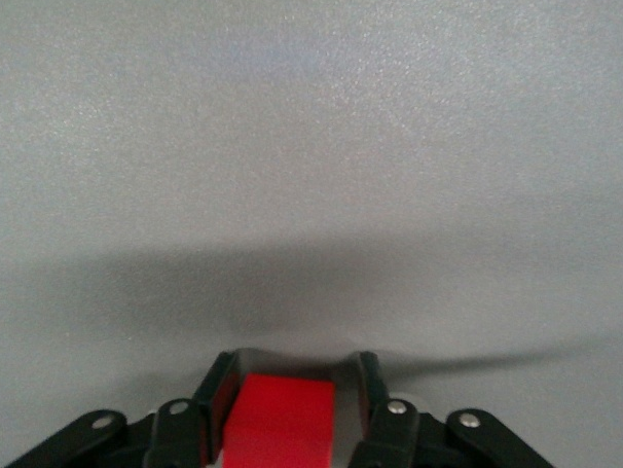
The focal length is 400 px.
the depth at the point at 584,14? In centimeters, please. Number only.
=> 13.3
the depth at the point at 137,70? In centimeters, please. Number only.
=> 14.2
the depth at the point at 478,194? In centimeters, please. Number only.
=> 14.2
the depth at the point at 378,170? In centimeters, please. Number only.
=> 14.3
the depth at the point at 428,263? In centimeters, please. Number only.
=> 14.6
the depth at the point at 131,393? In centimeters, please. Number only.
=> 15.7
